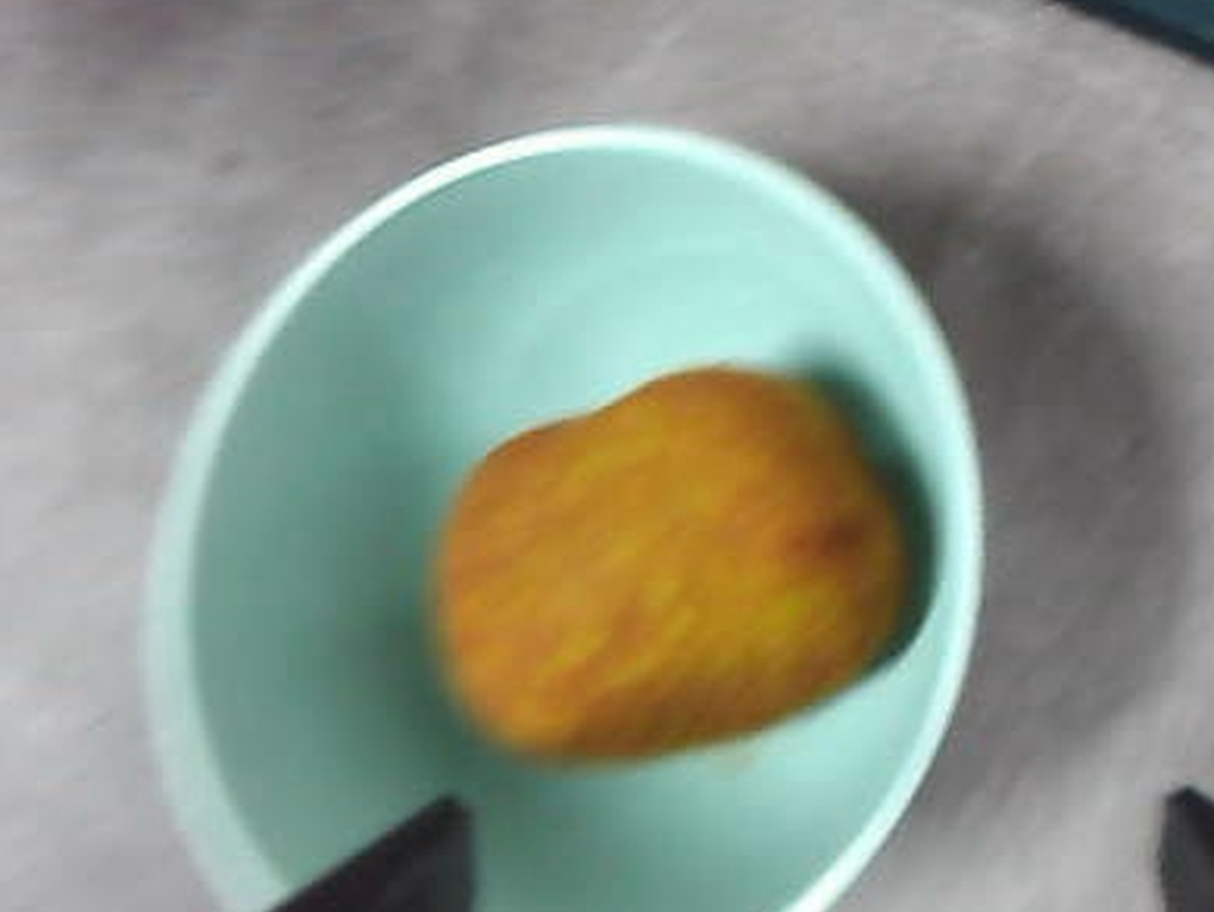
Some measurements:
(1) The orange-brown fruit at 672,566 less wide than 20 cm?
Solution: yes
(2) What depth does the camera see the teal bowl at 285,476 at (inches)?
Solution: It's 8.6 in away.
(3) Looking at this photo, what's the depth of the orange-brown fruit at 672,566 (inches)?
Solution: Roughly 7.7 in.
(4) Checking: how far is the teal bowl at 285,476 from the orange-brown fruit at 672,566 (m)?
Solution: About 0.067 m.
